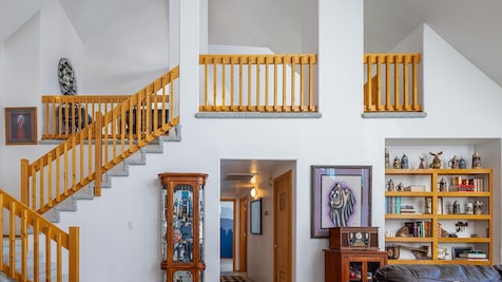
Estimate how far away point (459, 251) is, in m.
5.930
